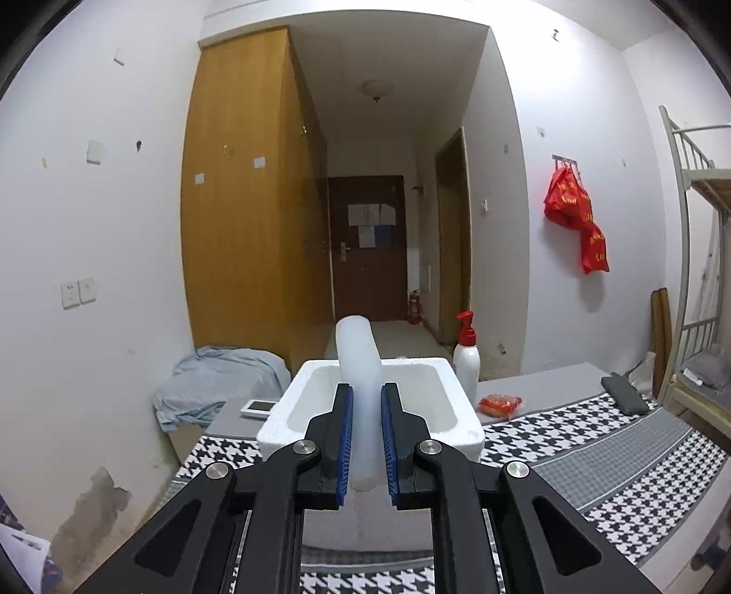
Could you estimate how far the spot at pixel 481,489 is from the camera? ~0.06m
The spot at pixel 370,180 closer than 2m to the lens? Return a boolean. false
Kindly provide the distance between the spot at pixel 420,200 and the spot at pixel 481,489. ~3.79m
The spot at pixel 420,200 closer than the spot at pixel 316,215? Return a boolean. false
